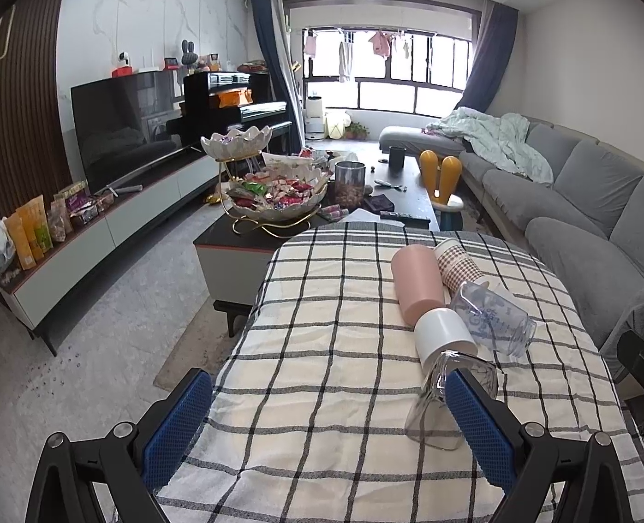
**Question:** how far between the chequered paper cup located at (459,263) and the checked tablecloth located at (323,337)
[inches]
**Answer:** 9.2

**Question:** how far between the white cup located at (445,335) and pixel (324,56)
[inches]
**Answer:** 187.7

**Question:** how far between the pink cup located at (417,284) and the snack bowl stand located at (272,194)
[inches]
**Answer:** 21.1

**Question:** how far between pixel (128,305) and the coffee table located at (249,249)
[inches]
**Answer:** 34.8

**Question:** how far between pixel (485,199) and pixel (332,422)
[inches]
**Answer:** 72.0

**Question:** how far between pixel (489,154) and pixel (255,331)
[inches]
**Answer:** 85.0

